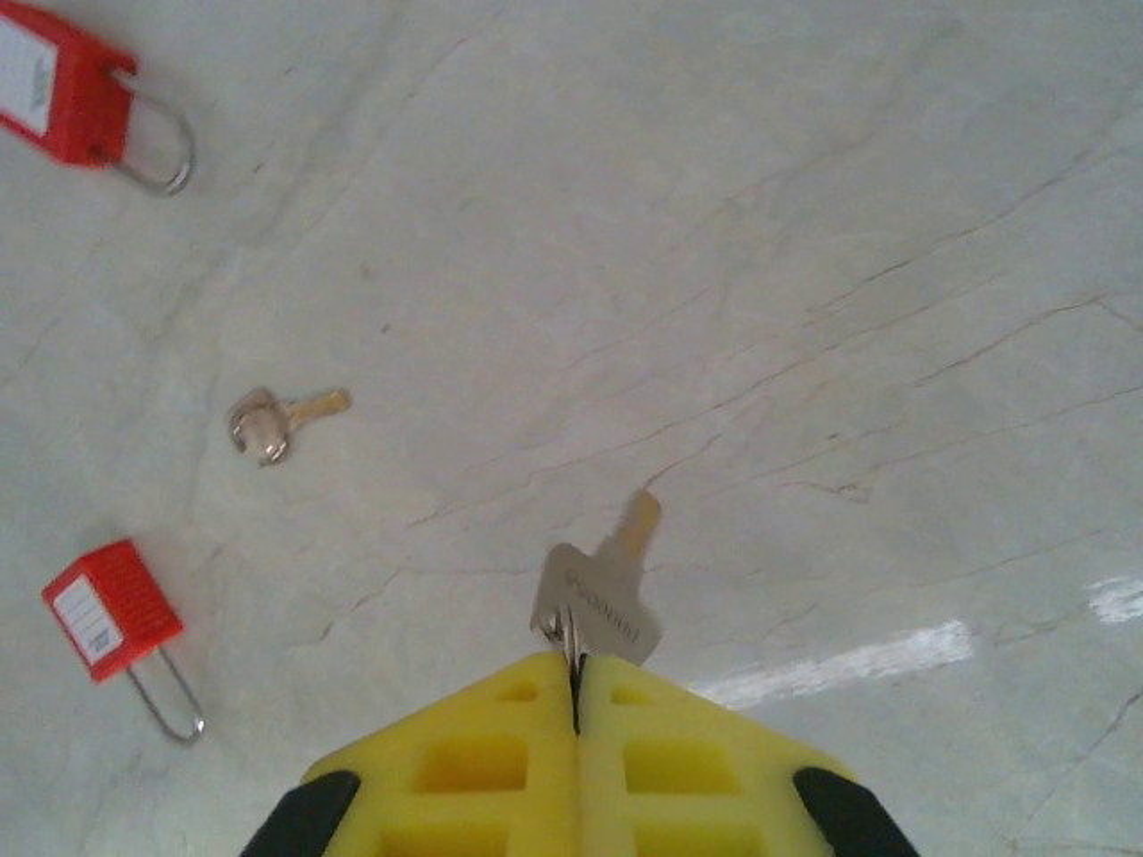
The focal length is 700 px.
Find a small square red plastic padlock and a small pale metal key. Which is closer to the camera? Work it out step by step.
Small square red plastic padlock: pixel (109, 606), depth ~ 26.8 cm
Small pale metal key: pixel (263, 420), depth ~ 24.1 cm
Depths: 24.1 < 26.8
Closer to the camera: small pale metal key
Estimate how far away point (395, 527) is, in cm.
23.2
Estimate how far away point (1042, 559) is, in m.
0.162
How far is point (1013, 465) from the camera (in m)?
0.160
